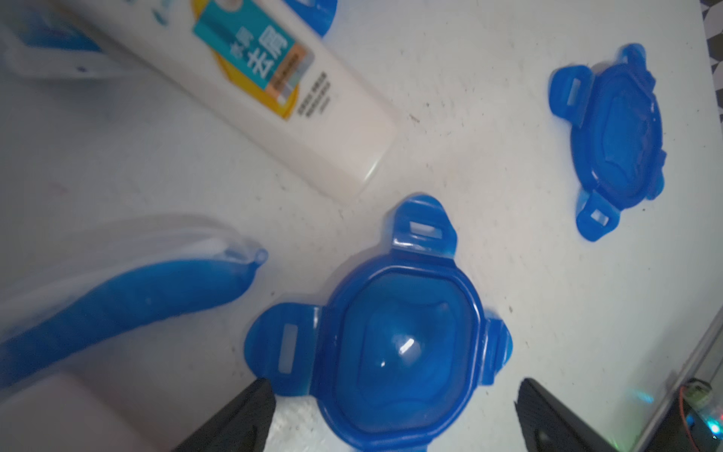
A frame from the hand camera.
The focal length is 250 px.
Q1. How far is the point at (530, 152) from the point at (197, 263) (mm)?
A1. Around 170 mm.

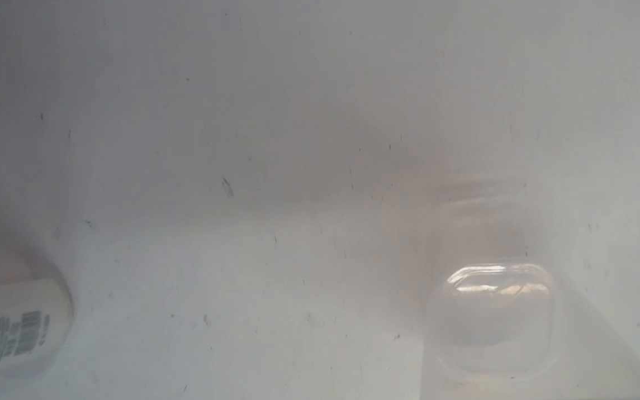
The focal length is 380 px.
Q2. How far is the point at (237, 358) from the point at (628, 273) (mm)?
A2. Around 214 mm.

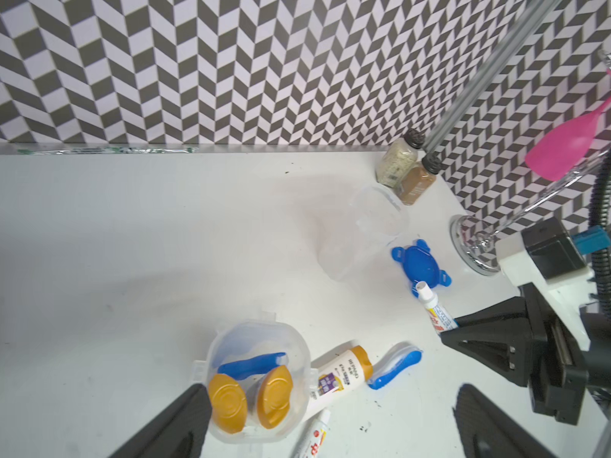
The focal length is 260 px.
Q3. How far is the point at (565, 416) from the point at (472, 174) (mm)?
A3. Around 634 mm.

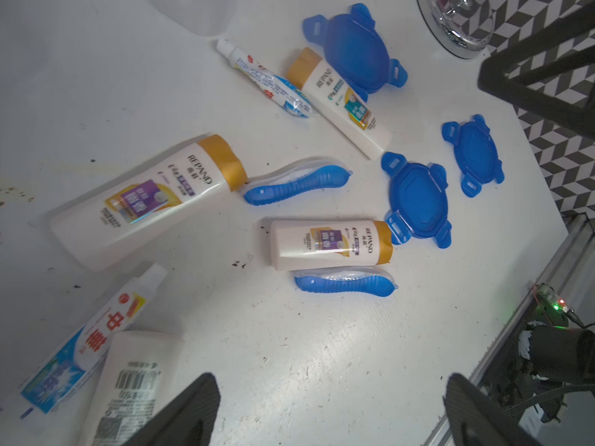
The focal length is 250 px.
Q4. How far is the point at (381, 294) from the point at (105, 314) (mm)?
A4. Around 225 mm.

